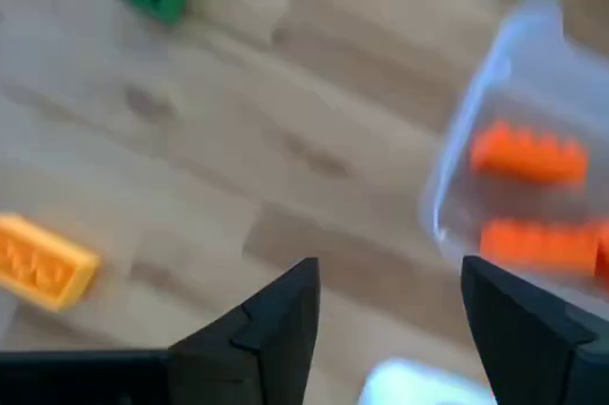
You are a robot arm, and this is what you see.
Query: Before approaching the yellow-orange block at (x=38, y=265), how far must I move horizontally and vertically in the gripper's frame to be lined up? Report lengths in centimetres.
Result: To center the yellow-orange block at (x=38, y=265) on the tool axis, the gripper moves 21.0 cm to the left and 5.8 cm down.
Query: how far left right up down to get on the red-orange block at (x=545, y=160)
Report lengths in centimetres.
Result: 10.7 cm to the right and 0.1 cm up should do it.
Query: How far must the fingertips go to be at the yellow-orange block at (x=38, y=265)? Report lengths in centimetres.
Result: 24.3 cm from the fingertips.
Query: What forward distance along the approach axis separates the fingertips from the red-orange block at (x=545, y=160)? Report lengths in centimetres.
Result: Roughly 13.6 cm.
